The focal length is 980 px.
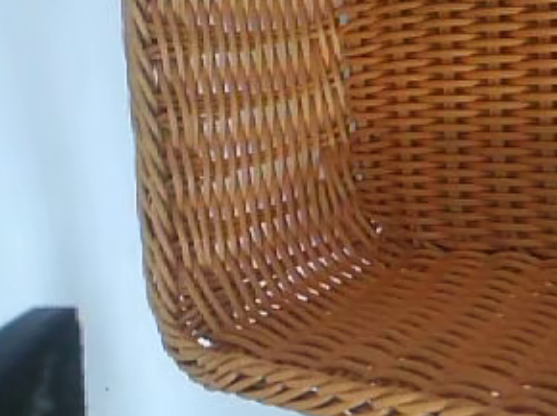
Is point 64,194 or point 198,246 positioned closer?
point 198,246

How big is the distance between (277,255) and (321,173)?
36mm

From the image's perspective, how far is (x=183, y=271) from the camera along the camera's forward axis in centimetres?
34.0

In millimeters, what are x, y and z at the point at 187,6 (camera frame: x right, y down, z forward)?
(-31, -68, 334)

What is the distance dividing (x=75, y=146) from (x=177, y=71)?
23.3 centimetres

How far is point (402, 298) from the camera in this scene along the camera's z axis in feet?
1.07

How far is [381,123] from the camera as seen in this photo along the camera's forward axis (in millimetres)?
358

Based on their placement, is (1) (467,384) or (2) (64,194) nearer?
(1) (467,384)

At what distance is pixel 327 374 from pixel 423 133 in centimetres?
9.9

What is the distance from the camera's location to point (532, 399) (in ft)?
0.78

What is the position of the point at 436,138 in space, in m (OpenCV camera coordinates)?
(0.055, -0.023, 0.339)

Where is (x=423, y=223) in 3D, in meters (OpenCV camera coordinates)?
(0.052, 0.006, 0.347)

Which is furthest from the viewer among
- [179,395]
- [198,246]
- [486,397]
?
[179,395]

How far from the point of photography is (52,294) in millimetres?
594

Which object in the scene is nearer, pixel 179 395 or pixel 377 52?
pixel 377 52

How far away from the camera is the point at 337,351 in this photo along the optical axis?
0.994 feet

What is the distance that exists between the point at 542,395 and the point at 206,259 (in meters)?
0.14

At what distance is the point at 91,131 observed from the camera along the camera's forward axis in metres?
0.54

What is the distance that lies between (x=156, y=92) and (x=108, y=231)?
0.22 m

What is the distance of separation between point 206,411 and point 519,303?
0.767 feet

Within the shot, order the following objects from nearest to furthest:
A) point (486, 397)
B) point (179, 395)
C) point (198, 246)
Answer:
point (486, 397) < point (198, 246) < point (179, 395)

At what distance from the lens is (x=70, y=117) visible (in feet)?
1.83

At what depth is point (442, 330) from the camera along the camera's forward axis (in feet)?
0.96
